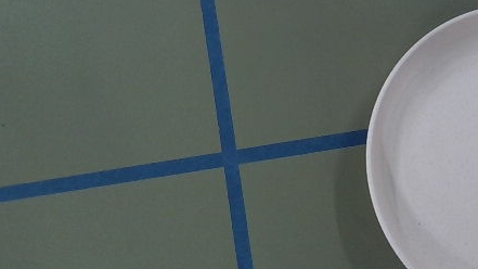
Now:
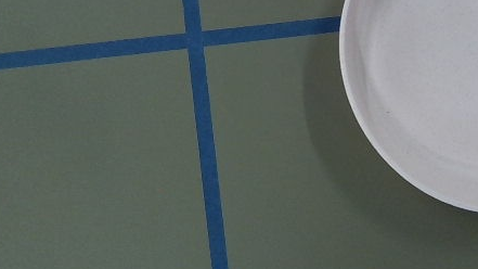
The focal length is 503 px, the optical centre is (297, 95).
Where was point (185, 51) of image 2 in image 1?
[222, 170]
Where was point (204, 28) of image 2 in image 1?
[238, 147]
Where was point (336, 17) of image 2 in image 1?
[363, 131]
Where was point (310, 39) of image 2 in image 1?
[340, 152]
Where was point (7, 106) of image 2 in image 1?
[61, 228]
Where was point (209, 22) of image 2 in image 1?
[243, 140]
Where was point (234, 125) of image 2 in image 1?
[270, 240]
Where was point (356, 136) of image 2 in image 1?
[388, 247]
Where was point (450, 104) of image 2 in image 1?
out of view
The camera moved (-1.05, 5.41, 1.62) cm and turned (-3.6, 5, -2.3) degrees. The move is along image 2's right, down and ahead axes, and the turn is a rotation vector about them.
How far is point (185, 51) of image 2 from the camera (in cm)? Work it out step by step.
In image 1: (222, 170)
Lens distortion: small
Corrected for the turn = (222, 170) rotated by (3.6, -5, 2.3) degrees = (175, 135)
Shift in y = 135 - 51 = 84 px
Pixels from centre = 135 - 95 = 40 px
Depth = (focal length * move down - pixels from centre * move ahead) / shift = (503 * 5.41 - 40 * 1.62) / 84 = (2721.23 - 64.8) / 84 = 2656.43 / 84 = 31.6 cm
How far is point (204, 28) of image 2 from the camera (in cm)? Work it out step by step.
In image 1: (238, 147)
Lens distortion: small
Corrected for the turn = (238, 147) rotated by (3.6, -5, 2.3) degrees = (192, 112)
Shift in y = 112 - 28 = 84 px
Pixels from centre = 112 - 95 = 17 px
Depth = (focal length * move down - pixels from centre * move ahead) / shift = (503 * 5.41 - 17 * 1.62) / 84 = (2721.23 - 27.54) / 84 = 2693.69 / 84 = 32.1 cm
